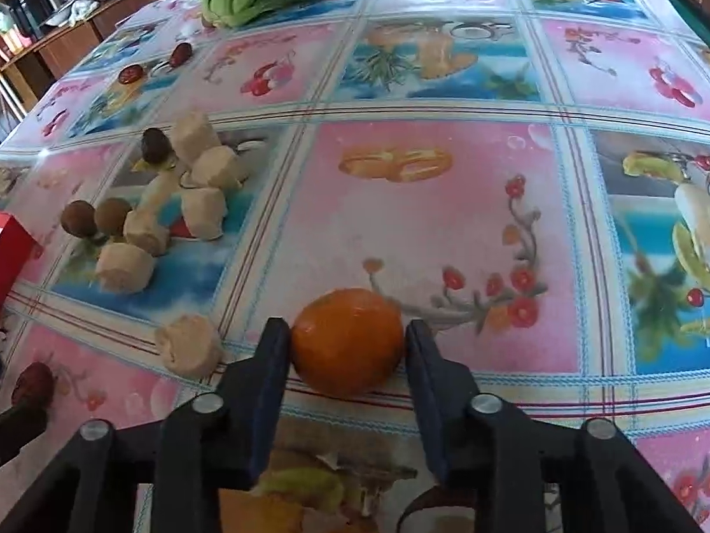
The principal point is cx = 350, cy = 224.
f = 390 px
<question>Can you work out the 3D position of the pale peeled chunk relative to the camera? Please use x right, y down, z forward and give the numbers in inches.</question>
<answer>-2.3, 1.7, 5.2</answer>
